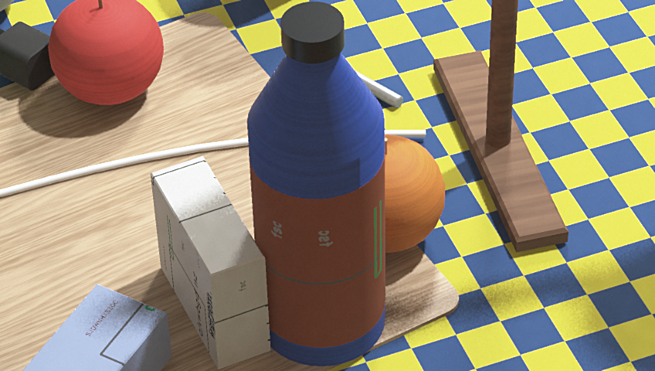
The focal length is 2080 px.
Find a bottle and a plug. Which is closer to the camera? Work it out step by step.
Bottle: pixel (319, 195), depth ≈ 100.4 cm
Plug: pixel (25, 56), depth ≈ 123.5 cm
Compare the depths: 100.4 < 123.5
Answer: bottle
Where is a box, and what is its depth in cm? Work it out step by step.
Position in the image: (212, 262)
Opposite edges: (161, 170), (263, 353)
Span in pixels = √((263 - 161)² + (353 - 170)²) = 210 px
Real span ≈ 11.0 cm
Depth = focal length × real span / span in pixels = 2080 × 11.0 / 210 = 109.0 cm
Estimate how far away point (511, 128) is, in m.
1.206
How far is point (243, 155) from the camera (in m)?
1.208
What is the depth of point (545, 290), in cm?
113.1
